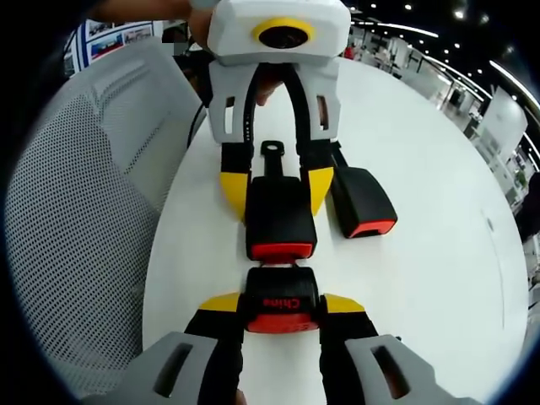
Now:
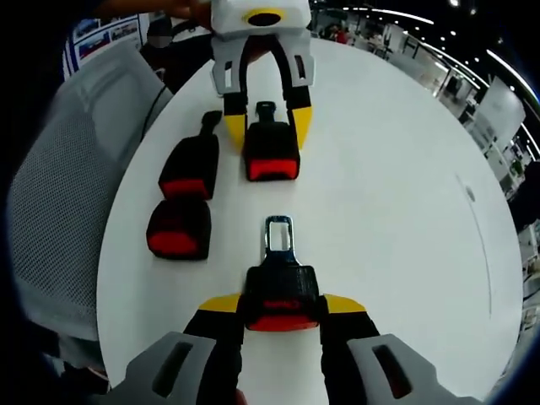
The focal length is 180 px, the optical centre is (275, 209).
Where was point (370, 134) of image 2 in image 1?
[418, 175]
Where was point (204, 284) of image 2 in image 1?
[306, 349]
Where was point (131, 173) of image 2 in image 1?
[173, 209]
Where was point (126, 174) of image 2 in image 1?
[165, 209]
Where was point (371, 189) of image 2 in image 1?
[428, 235]
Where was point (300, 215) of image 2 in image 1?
[385, 269]
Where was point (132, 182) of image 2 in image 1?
[179, 223]
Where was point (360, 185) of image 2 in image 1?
[421, 232]
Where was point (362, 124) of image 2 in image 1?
[410, 164]
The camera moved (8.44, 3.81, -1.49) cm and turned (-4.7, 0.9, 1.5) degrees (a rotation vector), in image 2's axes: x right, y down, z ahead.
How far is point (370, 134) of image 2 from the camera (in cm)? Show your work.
Same point in image 1: (418, 175)
Lens distortion: too large to triangulate
Depth: about 24.2 cm
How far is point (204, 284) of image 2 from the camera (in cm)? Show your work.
Same point in image 1: (306, 349)
Lens distortion: too large to triangulate
Depth: about 13.2 cm
